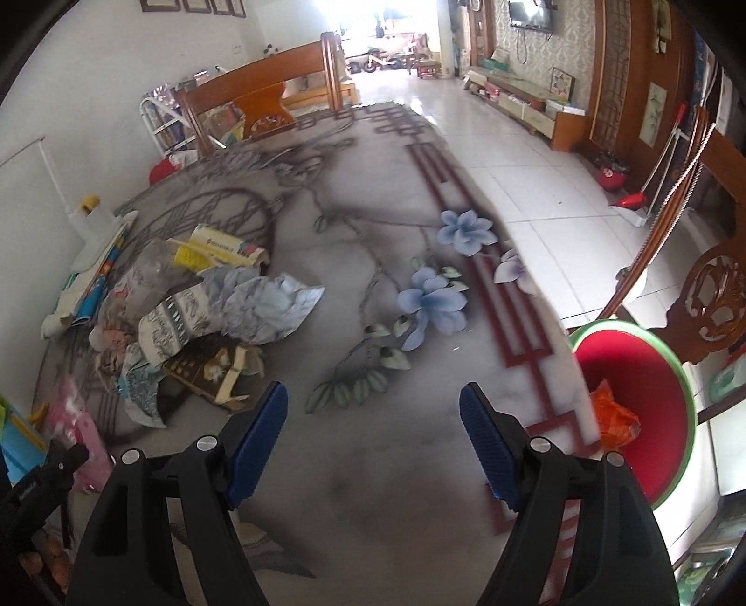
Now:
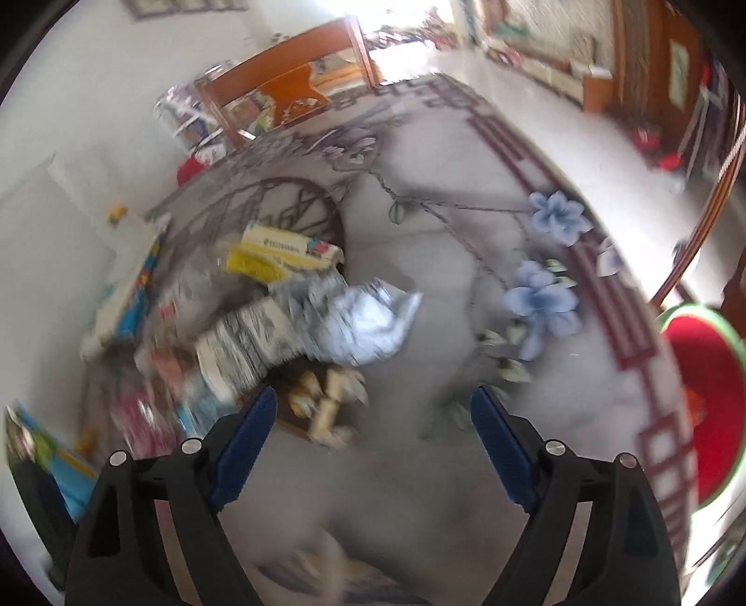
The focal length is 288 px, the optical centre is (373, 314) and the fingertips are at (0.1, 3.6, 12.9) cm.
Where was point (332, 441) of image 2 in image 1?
[232, 406]
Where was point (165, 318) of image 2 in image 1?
[118, 298]
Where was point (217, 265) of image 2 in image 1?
[168, 258]
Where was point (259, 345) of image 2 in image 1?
[185, 320]
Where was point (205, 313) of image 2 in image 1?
[153, 299]
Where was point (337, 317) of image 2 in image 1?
[245, 301]
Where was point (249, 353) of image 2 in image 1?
[177, 327]
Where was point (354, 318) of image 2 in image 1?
[258, 302]
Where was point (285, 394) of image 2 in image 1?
[202, 365]
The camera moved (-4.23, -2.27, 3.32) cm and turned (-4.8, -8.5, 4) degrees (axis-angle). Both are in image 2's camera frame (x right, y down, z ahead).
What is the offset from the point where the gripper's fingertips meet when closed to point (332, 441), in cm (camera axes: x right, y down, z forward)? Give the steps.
In image 1: (232, 406)
Lens distortion: too large to triangulate
Depth by eye ≈ 16.2 cm
Right of the camera ≈ -2.5 cm
Down from the camera ≈ 7.7 cm
From the fingertips = (right, down, depth) - fingertips = (-2.5, 7.7, 16.2) - (0.1, 3.6, 12.9) = (-2.6, 4.1, 3.3) cm
If I closed now, would that point be between the fingertips? no
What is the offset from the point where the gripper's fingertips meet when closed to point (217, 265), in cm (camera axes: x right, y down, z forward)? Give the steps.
In image 1: (168, 258)
Lens distortion: too large to triangulate
Depth by eye ≈ 24.7 cm
Right of the camera ≈ -15.1 cm
Down from the camera ≈ -4.8 cm
From the fingertips = (right, down, depth) - fingertips = (-15.1, -4.8, 24.7) - (0.1, 3.6, 12.9) = (-15.2, -8.4, 11.8) cm
If I closed now, would that point be between the fingertips? no
